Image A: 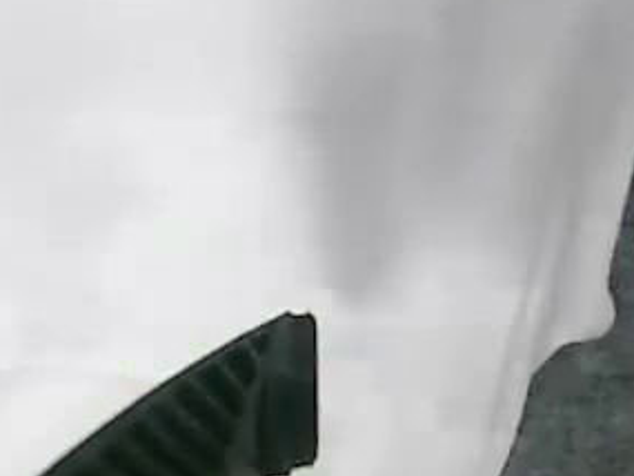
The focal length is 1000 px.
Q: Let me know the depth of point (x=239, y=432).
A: 111 mm
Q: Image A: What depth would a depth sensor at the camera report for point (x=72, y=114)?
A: 151 mm
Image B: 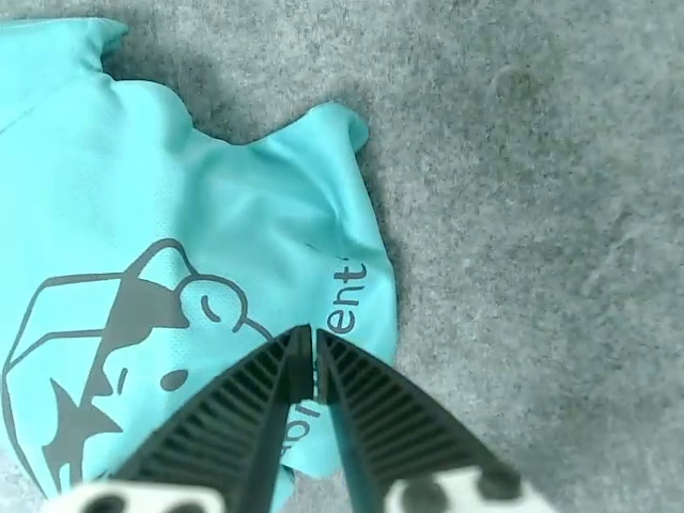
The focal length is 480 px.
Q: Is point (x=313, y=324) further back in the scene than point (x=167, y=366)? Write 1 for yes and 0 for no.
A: 1
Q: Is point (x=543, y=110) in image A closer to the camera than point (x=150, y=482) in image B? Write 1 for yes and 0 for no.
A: 0
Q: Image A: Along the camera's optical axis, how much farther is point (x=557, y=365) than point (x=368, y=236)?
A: 26 mm
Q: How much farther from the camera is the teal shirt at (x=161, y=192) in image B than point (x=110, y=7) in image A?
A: 33 mm
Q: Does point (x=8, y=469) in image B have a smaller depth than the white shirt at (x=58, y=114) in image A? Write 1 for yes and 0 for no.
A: 0
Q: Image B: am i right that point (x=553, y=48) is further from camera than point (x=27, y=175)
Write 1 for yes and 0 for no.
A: 1
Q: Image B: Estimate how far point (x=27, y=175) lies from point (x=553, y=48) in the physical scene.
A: 236 mm
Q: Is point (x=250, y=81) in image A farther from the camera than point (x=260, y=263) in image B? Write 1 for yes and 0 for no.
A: 0
